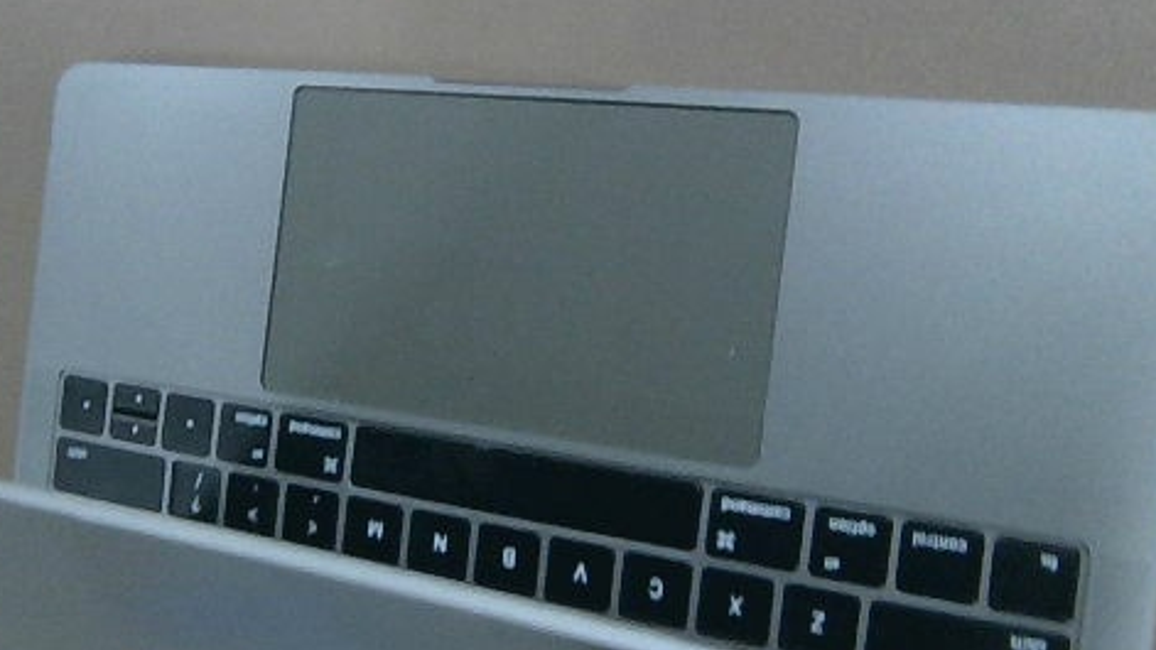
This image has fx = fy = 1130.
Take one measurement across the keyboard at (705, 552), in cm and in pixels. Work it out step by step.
True span ≈ 27.4 cm
Endpoints: (59, 403), (1076, 638)
Span in pixels = √((1076 - 59)² + (638 - 403)²) = 1044 px
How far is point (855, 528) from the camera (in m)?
0.257
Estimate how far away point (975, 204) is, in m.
0.251
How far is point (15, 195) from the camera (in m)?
0.360
